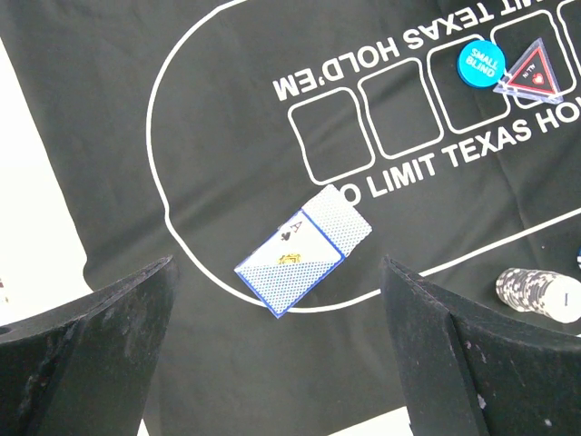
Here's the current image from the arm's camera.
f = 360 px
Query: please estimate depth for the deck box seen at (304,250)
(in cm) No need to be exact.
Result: I'd estimate 35 cm.
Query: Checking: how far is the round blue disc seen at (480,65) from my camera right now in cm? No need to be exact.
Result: 38 cm.
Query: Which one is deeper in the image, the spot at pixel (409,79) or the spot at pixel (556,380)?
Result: the spot at pixel (409,79)
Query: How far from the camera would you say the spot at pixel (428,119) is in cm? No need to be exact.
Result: It's roughly 38 cm from the lens.
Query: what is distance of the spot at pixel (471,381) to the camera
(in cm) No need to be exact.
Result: It's about 8 cm away.
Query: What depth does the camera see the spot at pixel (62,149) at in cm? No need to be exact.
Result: Its depth is about 37 cm.
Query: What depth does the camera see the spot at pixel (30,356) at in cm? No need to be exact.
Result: The spot at pixel (30,356) sits about 7 cm away.
